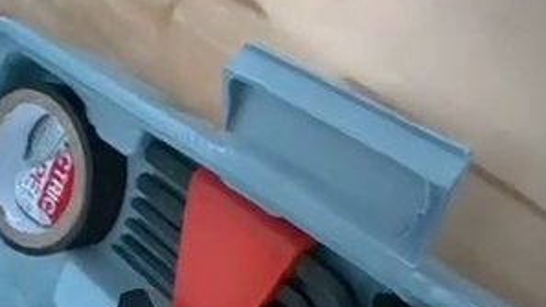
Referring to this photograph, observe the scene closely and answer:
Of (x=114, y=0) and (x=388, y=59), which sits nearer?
(x=388, y=59)

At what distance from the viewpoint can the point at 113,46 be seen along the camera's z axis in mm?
147

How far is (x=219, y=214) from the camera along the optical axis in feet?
0.352

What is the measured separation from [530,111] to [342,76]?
0.108 feet

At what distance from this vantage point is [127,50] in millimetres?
144

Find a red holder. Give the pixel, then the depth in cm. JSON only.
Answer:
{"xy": [250, 304], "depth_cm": 10.4}

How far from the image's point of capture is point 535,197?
100 mm

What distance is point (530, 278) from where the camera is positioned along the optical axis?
3.94 inches

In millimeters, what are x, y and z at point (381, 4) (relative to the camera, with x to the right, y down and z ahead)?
(19, -26, 113)

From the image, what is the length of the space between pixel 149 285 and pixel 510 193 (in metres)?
0.072

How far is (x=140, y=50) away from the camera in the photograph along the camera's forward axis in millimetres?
142

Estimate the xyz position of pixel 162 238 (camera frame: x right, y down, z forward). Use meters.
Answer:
(-0.023, 0.018, 0.123)

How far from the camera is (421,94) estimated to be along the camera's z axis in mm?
109

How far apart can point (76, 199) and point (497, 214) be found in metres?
0.083

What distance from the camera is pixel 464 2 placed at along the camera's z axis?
105mm

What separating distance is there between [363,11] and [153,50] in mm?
51
